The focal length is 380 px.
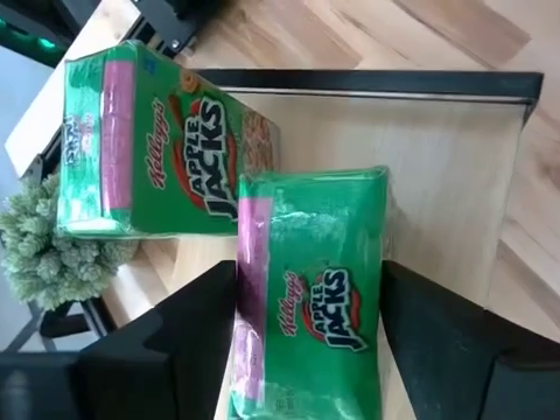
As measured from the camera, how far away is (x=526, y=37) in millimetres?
319

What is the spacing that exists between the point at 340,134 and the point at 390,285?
0.148m

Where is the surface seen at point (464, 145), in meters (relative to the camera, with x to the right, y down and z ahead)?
(0.096, -0.034, 0.196)

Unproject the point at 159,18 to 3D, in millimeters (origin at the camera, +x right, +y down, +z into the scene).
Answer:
(-151, -241, 472)

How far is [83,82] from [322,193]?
4.27 inches

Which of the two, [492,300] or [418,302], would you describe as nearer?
[418,302]

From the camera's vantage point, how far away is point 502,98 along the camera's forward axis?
0.165m

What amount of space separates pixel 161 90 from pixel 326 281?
10.7cm

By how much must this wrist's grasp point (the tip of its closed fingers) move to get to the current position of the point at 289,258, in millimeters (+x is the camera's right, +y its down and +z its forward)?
(-7, -7, -12)

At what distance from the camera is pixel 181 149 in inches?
6.48

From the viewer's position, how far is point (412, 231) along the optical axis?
205 mm

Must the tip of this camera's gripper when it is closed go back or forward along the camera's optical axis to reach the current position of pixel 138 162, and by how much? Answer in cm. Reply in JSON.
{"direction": "forward", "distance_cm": 3.1}

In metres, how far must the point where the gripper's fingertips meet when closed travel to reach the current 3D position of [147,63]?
0.104

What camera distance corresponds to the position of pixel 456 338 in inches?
2.66

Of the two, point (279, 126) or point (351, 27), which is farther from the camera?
point (351, 27)

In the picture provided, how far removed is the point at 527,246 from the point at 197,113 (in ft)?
0.932

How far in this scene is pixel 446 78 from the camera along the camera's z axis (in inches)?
6.85

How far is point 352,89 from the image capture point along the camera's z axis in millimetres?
194

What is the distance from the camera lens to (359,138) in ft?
0.729

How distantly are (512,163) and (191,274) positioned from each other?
208 millimetres

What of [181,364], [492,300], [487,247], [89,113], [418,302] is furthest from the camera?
[492,300]

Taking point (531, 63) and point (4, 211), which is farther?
point (4, 211)

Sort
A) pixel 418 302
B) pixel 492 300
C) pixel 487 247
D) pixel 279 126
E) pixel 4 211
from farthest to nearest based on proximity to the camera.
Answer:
1. pixel 4 211
2. pixel 492 300
3. pixel 279 126
4. pixel 487 247
5. pixel 418 302

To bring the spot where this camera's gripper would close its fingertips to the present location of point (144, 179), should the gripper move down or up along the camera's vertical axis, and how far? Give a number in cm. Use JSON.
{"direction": "up", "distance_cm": 3.2}

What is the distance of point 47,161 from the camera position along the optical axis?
1.803 feet

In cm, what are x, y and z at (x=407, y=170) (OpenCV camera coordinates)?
(7.0, -2.1, 20.8)

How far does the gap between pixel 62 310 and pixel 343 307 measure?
518 millimetres
